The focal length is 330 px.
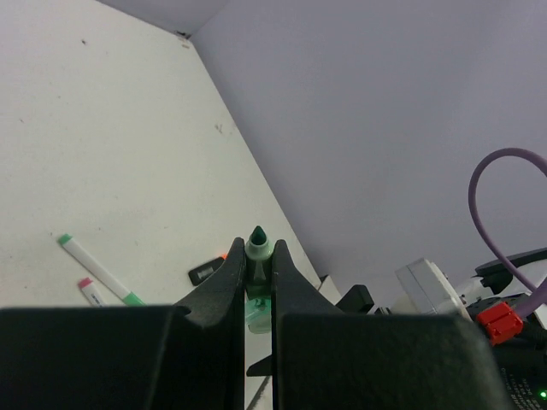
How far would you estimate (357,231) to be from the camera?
32.69 inches

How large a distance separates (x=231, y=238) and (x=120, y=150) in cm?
23.6

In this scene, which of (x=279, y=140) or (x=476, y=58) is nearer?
(x=476, y=58)

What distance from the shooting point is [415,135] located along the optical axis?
0.74 metres

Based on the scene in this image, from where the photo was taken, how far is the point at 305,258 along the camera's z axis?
0.84m

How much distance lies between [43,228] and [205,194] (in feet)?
0.95

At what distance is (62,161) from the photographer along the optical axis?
0.39 m

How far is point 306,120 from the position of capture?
0.82 metres

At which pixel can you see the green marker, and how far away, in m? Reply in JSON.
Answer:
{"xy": [258, 247], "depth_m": 0.127}

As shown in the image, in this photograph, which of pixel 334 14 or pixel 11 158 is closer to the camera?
pixel 11 158

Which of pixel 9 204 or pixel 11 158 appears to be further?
pixel 11 158

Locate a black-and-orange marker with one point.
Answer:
(205, 271)

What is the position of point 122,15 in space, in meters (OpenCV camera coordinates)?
(-0.302, -0.371, 0.637)

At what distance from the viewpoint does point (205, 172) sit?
0.63 meters

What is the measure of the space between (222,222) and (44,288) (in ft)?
1.05

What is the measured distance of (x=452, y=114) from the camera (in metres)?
0.71

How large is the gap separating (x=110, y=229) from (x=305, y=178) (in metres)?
0.54

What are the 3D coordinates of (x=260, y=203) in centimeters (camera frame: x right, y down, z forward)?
(-4.2, -0.9, 76.2)

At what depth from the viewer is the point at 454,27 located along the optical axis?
0.68 m
